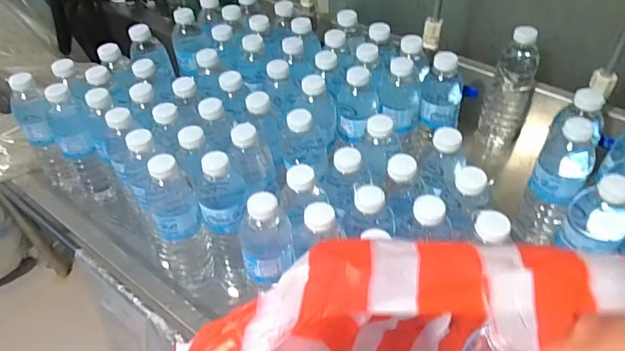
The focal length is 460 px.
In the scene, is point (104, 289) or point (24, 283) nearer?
point (104, 289)

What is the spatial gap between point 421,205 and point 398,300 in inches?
9.63

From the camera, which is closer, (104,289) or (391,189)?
(391,189)

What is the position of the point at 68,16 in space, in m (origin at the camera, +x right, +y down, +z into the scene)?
(-0.637, -0.416, 1.202)

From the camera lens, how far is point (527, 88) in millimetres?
735

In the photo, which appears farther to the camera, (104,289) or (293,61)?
(104,289)

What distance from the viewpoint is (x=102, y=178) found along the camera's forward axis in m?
0.731

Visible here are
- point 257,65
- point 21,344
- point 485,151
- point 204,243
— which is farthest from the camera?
point 21,344

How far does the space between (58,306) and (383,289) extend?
5.549 feet

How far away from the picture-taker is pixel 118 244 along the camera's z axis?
0.711m

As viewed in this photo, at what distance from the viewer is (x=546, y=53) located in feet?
2.594

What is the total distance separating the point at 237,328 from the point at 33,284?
5.552ft

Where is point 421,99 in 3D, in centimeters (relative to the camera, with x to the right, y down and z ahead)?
(15.7, -11.0, 66.7)

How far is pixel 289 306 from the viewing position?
0.229 metres

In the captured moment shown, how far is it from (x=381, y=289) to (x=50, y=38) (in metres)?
1.001

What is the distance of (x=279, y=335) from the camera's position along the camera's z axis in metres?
0.223

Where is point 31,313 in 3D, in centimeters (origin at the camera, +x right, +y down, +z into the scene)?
(-96.7, 47.4, 158.2)

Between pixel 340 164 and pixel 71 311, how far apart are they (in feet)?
4.786

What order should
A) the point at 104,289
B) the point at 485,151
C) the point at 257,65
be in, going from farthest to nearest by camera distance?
the point at 104,289, the point at 485,151, the point at 257,65

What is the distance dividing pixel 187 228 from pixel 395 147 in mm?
274

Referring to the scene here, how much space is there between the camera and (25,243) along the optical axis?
154.3cm

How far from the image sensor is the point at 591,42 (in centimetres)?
76.5

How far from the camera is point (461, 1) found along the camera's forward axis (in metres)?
0.822
